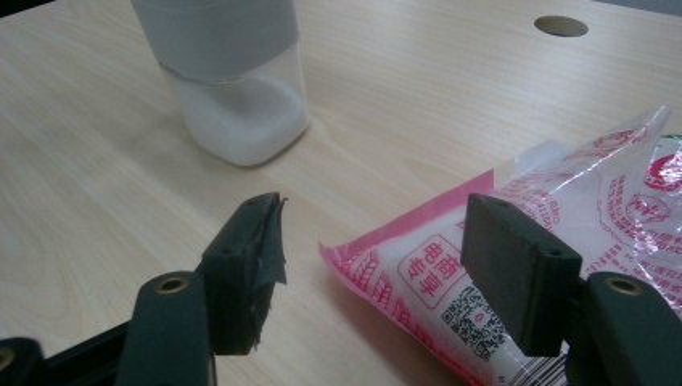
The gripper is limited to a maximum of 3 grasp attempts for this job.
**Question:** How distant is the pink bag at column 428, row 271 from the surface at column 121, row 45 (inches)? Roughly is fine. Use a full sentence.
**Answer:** Measured point to point, the surface at column 121, row 45 and the pink bag at column 428, row 271 are 16 inches apart.

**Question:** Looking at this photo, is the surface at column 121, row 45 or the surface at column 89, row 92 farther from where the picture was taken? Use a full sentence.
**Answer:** Between the surface at column 121, row 45 and the surface at column 89, row 92, the one lying at greater depth is the surface at column 121, row 45.

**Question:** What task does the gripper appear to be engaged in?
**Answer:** Picking up a plastic packet

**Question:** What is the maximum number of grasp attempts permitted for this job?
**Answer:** 3 grasp attempts

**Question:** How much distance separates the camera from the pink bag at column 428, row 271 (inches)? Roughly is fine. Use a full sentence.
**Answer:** Relative to the camera, the pink bag at column 428, row 271 sits at a depth of 5 inches.

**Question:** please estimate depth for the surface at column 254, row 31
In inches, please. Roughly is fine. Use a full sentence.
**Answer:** Relative to the camera, the surface at column 254, row 31 sits at a depth of 7 inches.

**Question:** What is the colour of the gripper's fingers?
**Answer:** The gripper's fingers are black.

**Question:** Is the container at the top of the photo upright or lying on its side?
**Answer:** Upright

